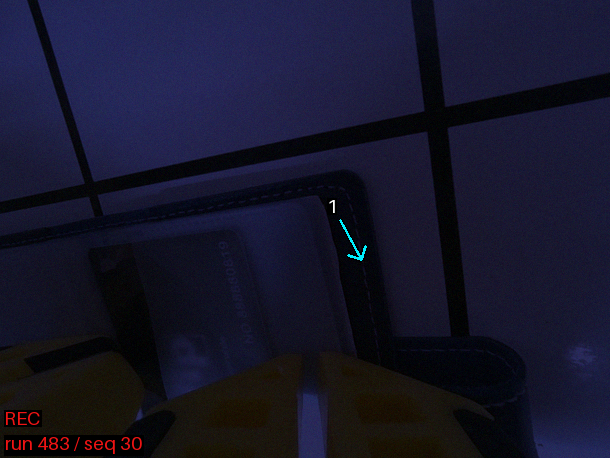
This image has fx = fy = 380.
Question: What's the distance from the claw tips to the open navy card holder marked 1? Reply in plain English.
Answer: Something like 32 mm.

